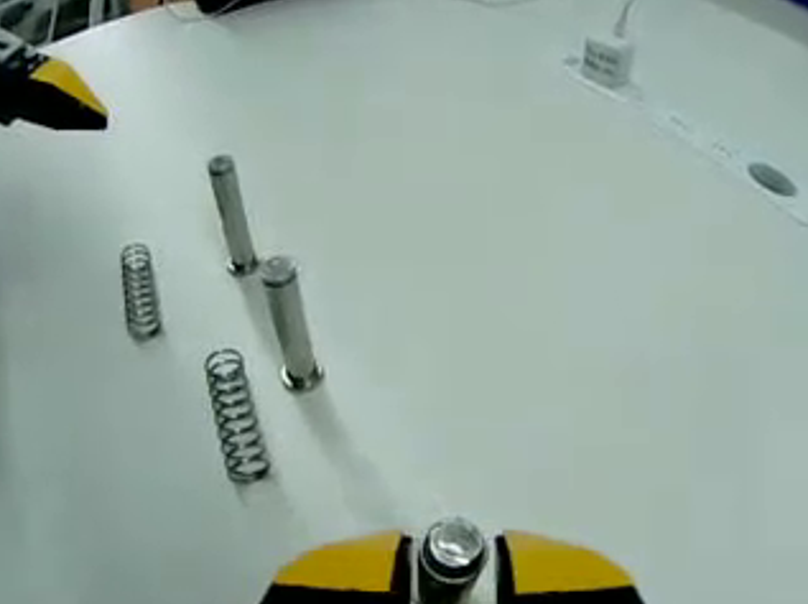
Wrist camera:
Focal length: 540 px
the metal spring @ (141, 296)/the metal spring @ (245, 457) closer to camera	The metal spring @ (245, 457).
